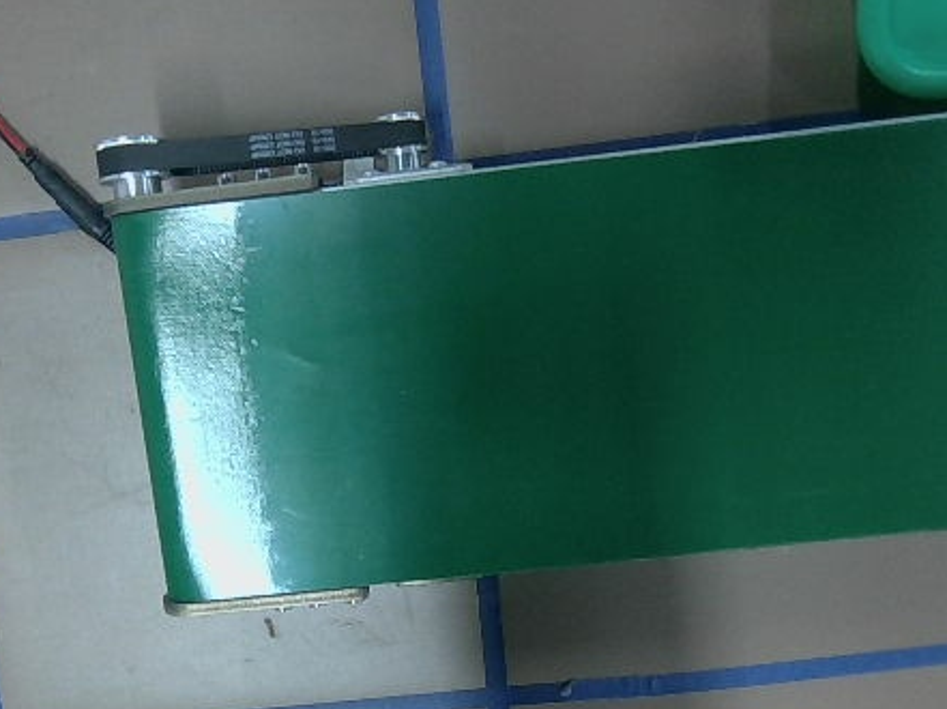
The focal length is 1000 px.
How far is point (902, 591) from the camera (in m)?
0.446
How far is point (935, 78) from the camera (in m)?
0.384
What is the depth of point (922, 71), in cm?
38.4
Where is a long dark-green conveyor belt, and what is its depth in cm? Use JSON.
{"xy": [746, 342], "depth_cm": 36.2}
